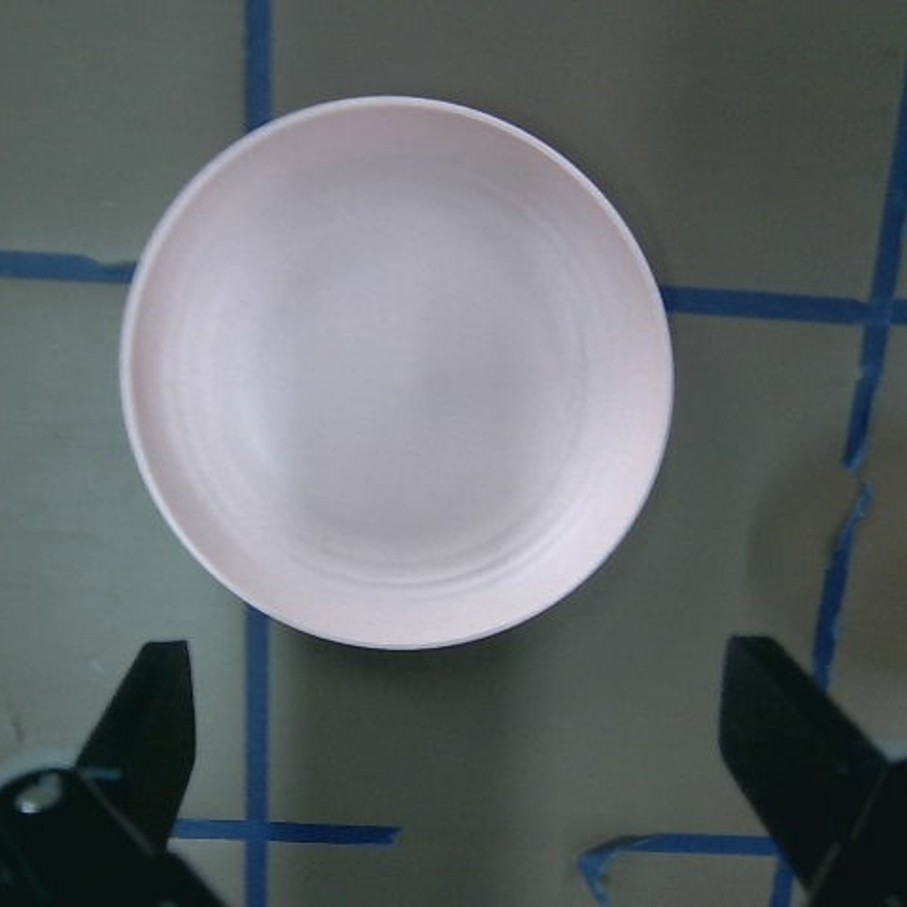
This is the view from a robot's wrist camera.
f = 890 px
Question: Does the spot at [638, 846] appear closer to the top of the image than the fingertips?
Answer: no

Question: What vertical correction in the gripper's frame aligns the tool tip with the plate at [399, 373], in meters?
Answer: up 0.03

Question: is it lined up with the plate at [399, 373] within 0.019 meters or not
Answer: no

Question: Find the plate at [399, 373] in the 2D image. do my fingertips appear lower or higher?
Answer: lower

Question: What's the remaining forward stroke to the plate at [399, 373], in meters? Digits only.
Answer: 0.19

